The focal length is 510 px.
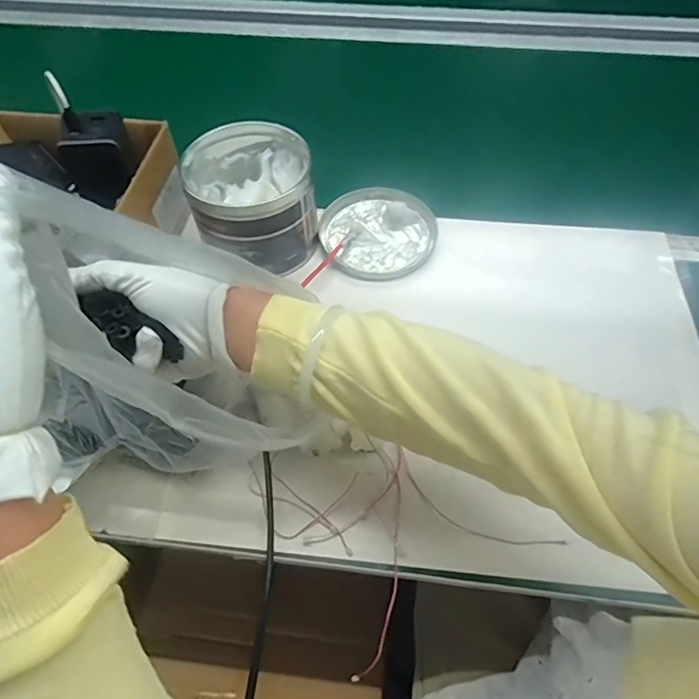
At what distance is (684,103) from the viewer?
93.8 centimetres

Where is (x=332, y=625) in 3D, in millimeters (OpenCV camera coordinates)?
(-19, 306, 564)

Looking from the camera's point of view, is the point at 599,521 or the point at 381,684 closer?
the point at 599,521

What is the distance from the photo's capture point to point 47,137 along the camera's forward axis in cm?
56.1

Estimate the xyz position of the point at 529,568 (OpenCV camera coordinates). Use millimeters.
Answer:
(134, 163, 381)

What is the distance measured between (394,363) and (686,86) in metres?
0.931

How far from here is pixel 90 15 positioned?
33.41 inches

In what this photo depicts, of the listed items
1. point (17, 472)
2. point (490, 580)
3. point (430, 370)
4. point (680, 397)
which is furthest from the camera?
point (680, 397)

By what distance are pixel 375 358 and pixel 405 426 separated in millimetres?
44

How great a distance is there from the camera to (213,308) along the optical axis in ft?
1.119

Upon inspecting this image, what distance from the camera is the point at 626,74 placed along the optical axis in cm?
87.9

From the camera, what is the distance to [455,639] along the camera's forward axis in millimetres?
492

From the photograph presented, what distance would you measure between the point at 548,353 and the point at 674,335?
0.118 meters

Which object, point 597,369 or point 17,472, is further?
point 597,369

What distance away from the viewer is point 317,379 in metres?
0.318

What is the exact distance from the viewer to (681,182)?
1.153m

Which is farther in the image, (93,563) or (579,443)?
(579,443)

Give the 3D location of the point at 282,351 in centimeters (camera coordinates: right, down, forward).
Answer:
(-4.3, 0.1, 32.5)

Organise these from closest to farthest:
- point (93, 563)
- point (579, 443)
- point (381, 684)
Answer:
point (93, 563) → point (579, 443) → point (381, 684)

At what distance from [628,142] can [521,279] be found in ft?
2.459

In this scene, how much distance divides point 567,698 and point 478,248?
41.3cm

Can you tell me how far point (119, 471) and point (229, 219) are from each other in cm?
24.5

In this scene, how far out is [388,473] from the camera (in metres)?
0.425
